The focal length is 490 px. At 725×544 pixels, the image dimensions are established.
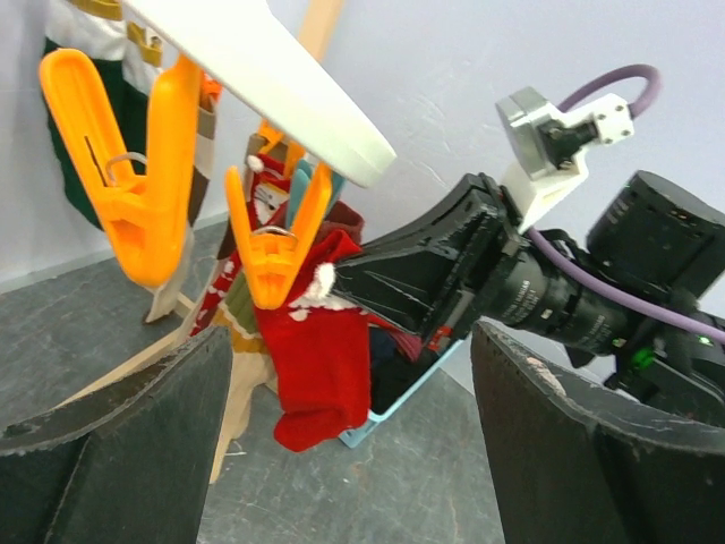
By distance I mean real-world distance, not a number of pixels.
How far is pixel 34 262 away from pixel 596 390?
0.681 m

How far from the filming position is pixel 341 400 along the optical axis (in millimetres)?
378

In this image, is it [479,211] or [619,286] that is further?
[619,286]

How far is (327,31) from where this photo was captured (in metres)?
0.419

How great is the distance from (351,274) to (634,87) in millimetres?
471

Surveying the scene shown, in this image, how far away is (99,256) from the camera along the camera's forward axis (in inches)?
26.18

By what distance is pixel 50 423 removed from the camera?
79mm

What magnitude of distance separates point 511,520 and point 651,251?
0.761ft

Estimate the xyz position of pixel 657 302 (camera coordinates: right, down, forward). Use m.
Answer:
(0.179, 0.018, 0.298)

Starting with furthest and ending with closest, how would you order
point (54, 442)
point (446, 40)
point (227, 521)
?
point (446, 40)
point (227, 521)
point (54, 442)

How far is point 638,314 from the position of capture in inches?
12.18

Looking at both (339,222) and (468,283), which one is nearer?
(468,283)

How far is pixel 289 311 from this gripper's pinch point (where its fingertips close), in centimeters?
19.0

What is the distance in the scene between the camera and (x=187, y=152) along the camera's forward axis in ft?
0.374

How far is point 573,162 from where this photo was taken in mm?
263

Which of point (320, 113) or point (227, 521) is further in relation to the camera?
point (227, 521)

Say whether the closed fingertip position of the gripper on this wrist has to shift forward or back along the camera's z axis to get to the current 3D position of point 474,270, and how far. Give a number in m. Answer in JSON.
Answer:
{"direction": "forward", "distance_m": 0.146}

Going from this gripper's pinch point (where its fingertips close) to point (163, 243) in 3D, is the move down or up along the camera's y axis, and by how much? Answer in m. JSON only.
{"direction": "up", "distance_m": 0.027}

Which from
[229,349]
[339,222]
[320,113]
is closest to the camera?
[320,113]

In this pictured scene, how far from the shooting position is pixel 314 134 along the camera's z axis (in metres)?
0.125

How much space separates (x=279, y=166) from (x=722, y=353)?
34.8 centimetres

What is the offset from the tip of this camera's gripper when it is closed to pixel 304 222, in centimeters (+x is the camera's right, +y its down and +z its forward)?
(-1.6, -3.6, 1.7)

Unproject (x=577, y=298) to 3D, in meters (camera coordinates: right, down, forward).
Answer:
(0.133, 0.017, 0.305)

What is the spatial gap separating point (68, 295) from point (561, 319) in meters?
0.569

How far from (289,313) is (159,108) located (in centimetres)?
23.8

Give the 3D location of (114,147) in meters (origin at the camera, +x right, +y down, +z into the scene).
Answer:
(-0.063, -0.032, 0.124)

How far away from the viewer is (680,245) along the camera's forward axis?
0.280 metres
